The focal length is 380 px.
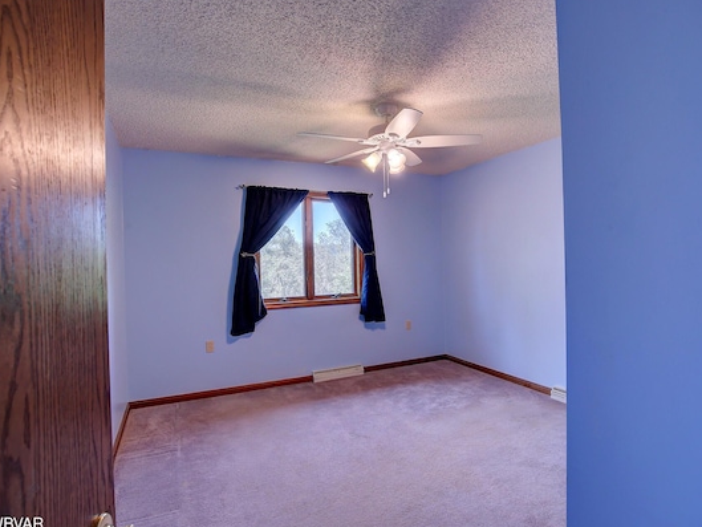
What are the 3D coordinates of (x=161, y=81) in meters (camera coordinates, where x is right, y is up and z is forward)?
(-1.12, 1.07, 2.30)

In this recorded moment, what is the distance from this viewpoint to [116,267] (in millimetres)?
2976

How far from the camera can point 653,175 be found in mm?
883

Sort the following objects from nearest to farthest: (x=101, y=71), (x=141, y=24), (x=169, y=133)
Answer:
(x=101, y=71)
(x=141, y=24)
(x=169, y=133)

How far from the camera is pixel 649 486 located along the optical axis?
90cm

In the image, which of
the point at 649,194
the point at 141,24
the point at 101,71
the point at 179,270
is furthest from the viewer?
the point at 179,270

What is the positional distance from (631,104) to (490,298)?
3557 millimetres

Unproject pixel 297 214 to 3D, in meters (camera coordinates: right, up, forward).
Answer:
(-0.58, 0.54, 4.26)

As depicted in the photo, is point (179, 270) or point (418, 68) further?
point (179, 270)

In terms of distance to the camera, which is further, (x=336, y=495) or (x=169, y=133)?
(x=169, y=133)

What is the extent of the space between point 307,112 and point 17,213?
254cm

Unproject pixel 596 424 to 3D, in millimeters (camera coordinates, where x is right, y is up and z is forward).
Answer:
(664, -434, 1019)

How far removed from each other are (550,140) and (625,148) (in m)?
2.95

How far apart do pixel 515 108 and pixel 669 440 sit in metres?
2.46

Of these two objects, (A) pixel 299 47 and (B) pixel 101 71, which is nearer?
(B) pixel 101 71

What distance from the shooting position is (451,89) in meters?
2.41

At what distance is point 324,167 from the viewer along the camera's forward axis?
14.1 ft

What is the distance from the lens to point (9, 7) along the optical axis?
1.41 feet

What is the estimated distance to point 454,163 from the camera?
14.2ft

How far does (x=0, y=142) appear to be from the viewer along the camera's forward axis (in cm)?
41

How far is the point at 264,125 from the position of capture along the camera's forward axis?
9.93 ft

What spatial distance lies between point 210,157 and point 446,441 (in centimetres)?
331

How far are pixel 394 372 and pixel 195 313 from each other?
2256 mm
